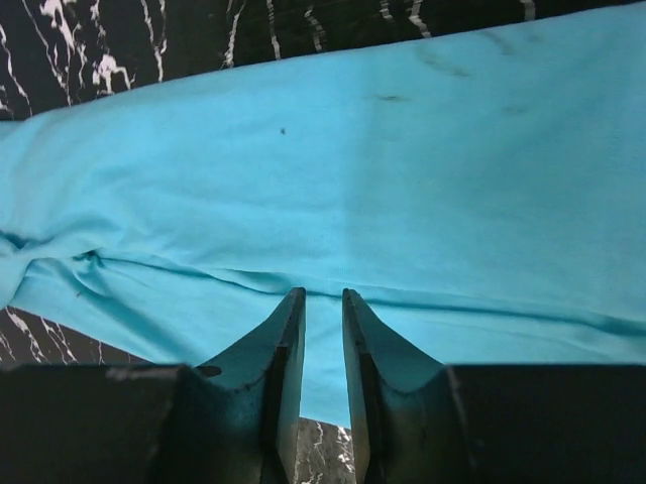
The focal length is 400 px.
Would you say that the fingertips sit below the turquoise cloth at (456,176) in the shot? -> yes
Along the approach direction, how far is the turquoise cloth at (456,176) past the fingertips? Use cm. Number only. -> 5.7
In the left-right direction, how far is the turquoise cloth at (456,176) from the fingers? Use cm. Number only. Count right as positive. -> 6.1
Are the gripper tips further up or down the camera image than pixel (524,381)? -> up
